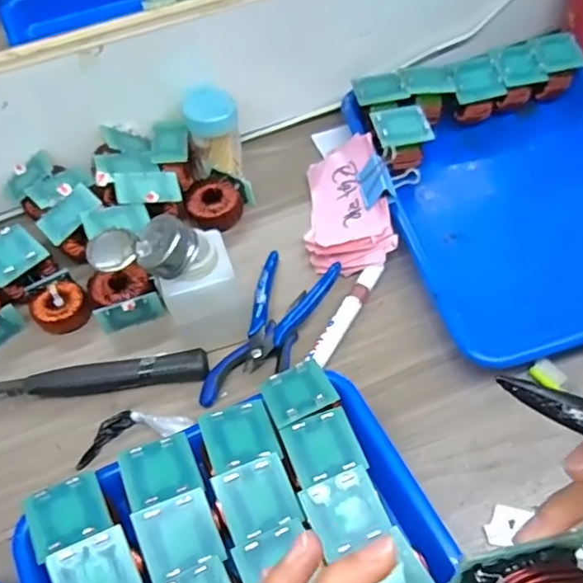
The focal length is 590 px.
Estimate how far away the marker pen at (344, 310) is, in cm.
47.2
